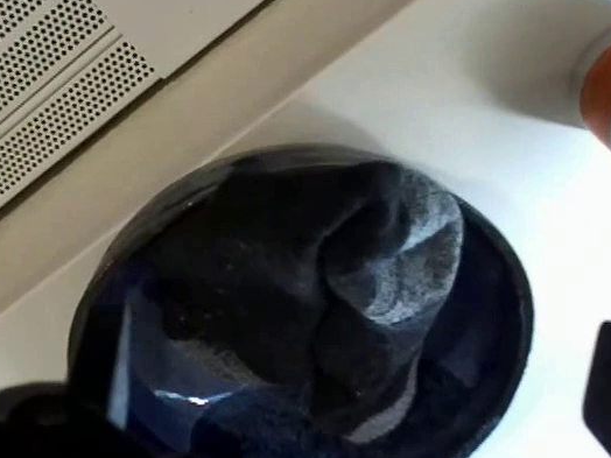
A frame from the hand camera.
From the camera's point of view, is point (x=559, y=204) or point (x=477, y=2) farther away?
point (x=559, y=204)

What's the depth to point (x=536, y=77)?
35.8 cm

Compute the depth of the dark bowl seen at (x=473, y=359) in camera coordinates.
39.6 cm

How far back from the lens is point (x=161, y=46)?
50.5 cm

